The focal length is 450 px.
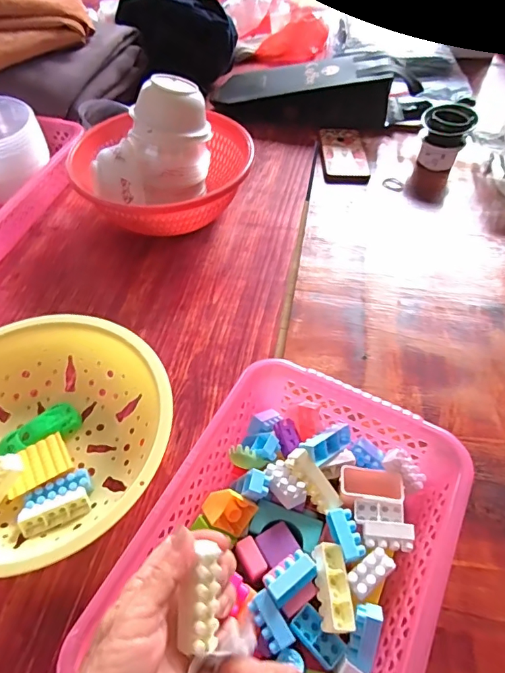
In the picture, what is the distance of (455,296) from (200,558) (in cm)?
48.7

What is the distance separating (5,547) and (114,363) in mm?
199

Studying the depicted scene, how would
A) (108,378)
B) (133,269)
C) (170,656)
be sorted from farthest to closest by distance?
(133,269) > (108,378) > (170,656)

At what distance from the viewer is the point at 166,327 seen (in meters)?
0.57

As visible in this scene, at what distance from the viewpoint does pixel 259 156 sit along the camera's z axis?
2.652 ft

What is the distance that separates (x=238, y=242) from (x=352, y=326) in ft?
0.71

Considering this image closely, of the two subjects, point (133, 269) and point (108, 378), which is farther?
point (133, 269)

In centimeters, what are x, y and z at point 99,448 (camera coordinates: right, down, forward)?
(-16.0, 11.7, 47.3)

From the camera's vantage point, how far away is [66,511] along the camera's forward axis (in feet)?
1.40

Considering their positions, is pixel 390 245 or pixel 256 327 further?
pixel 390 245

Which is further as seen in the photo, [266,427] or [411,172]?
[411,172]

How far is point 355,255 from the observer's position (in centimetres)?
66.1

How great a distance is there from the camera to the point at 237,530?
390mm

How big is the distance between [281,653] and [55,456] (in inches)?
10.93

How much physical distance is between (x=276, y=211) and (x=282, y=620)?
553 millimetres

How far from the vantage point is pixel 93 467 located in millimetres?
463

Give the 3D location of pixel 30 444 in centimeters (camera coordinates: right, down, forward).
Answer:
(-22.4, 11.0, 45.8)

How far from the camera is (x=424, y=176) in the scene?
79.5cm

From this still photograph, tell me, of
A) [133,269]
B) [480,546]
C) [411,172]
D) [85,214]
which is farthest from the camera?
[411,172]

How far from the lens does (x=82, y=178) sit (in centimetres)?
67.1

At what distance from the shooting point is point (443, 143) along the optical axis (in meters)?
0.76

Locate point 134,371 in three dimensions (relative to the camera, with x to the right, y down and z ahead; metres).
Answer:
(-0.128, 0.038, 0.492)

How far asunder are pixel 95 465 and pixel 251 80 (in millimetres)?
770
